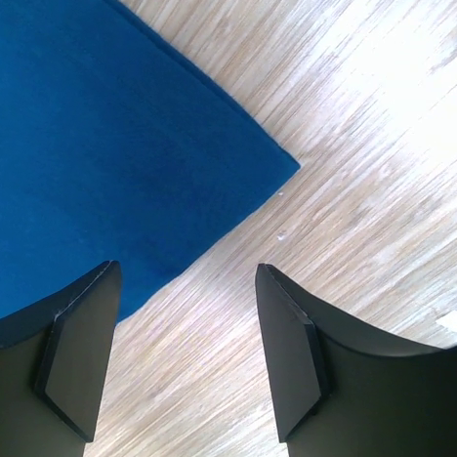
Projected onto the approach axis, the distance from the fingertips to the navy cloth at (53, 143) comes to 6 centimetres.
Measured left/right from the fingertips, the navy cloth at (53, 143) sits 6 centimetres to the left.
